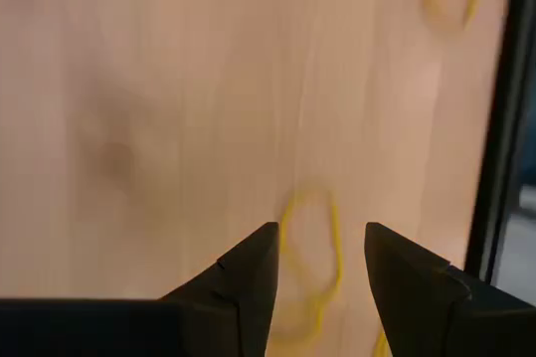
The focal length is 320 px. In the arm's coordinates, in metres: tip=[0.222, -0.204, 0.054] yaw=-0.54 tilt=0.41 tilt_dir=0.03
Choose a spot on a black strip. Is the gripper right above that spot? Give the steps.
Black strip: pixel (525, 13)
Going straight down, the gripper lands at: (269, 203)
Error right in the picture ≈ 0.168 m
Error up in the picture ≈ 0.111 m
Picture right, in the arm's axes = (cos(yaw), sin(yaw)) = (cos(-0.54), sin(-0.54)) = (0.858, -0.514)
Picture up, in the arm's axes = (-sin(yaw), cos(yaw)) = (0.514, 0.858)
Move = error right · picture right + error up · picture up = 0.168 · (0.858, -0.514) + 0.111 · (0.514, 0.858) = (0.201, 0.009) m
Target = tip + move = (0.222, -0.204) + (0.201, 0.009) = (0.423, -0.195) m
Length of the move = √(0.201² + 0.009²) = 0.201 m
Lined up (within 0.02 m)? 0.201 ≥ 0.02, so no
